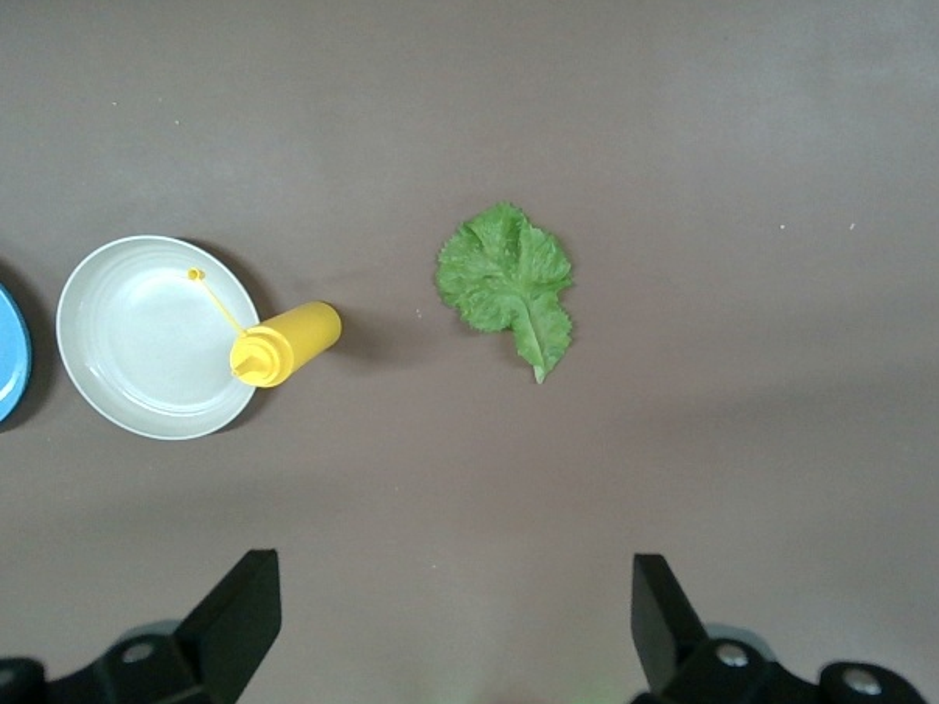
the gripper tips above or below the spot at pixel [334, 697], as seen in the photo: above
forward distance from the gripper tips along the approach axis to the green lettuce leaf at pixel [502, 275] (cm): 41
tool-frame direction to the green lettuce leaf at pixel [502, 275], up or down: up
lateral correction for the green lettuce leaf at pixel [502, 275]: right
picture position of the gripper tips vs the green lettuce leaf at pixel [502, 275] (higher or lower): lower
